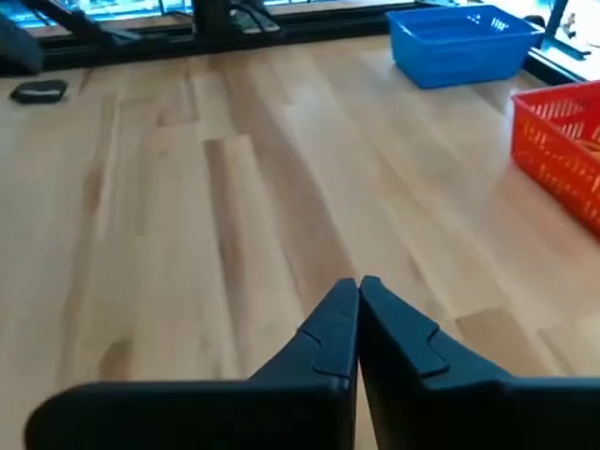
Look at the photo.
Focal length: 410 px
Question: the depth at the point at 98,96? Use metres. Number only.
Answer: 0.476

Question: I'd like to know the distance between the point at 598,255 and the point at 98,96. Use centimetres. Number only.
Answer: 51.4

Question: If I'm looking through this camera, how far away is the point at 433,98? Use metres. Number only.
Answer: 0.452

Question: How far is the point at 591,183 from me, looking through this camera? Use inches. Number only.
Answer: 10.9

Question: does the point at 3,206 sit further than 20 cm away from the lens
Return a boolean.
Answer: true

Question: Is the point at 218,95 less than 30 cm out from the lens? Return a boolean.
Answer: false

